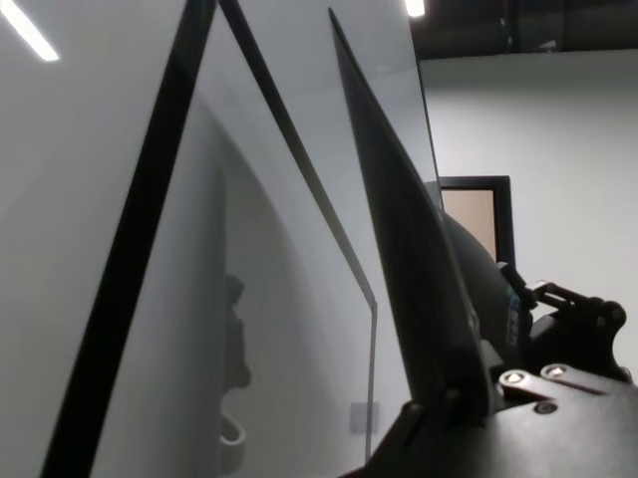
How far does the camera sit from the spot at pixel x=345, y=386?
0.369 meters.

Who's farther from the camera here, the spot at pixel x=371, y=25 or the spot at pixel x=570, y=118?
The spot at pixel x=570, y=118.

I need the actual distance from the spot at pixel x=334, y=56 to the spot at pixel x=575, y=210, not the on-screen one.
1.687 meters.

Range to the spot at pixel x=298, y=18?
0.308 meters.

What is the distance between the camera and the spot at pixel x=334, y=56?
0.376 meters.

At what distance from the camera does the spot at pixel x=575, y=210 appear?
1.877 meters.

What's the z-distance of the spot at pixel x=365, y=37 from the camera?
0.474 meters.

